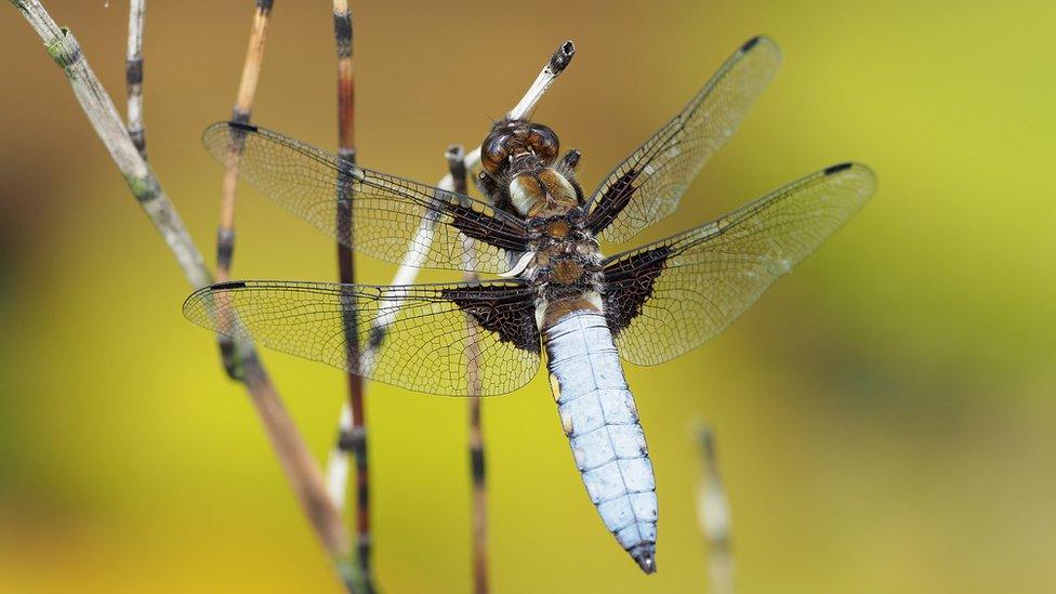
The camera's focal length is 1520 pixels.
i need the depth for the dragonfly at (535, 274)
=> Its depth is about 14.8 centimeters.
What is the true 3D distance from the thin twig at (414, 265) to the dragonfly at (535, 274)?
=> Roughly 1.2 centimeters.
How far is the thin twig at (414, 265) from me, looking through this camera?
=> The camera is 14.8 centimeters from the thin twig at (414, 265).
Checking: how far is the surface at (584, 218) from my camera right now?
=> It's roughly 15.0 centimeters from the lens.
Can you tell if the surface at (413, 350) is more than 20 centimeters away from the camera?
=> no
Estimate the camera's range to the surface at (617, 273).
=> About 15.1 centimeters.
